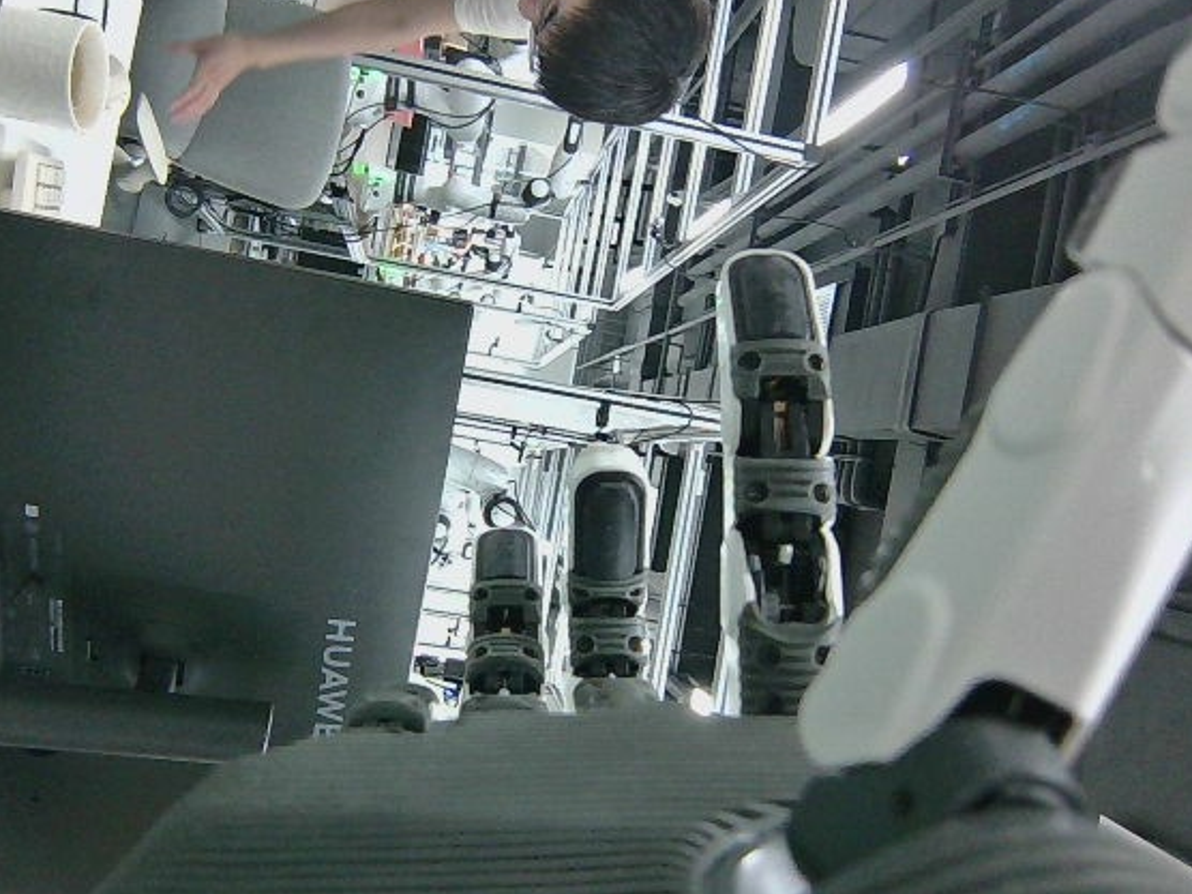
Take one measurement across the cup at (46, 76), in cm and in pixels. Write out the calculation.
Physical span ≈ 8.5 cm
Edges: (37, 123), (60, 14)
Span in the image = √((60 - 37)² + (123 - 14)²) = 111 px
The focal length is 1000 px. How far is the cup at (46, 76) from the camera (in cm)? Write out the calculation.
Depth = focal length × physical span / span in the image = 1000 × 8.5 / 111 = 76.6 cm
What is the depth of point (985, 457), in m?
0.078
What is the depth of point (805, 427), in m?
0.173
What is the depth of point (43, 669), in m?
0.658
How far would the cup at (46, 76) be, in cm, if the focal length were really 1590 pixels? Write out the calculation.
Depth = focal length × physical span / span in the image = 1590 × 8.5 / 111 = 121.8 cm
